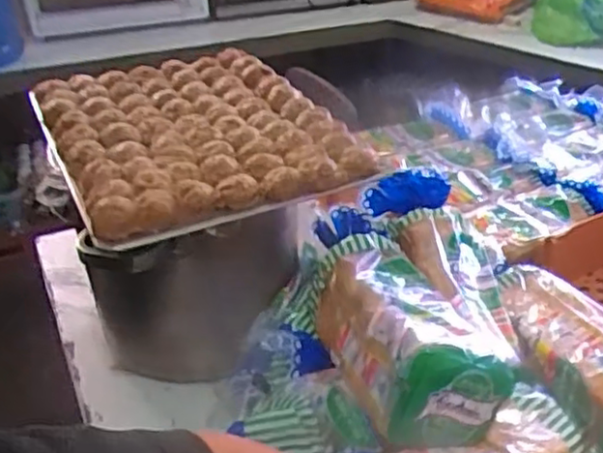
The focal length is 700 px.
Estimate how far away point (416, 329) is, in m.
0.738
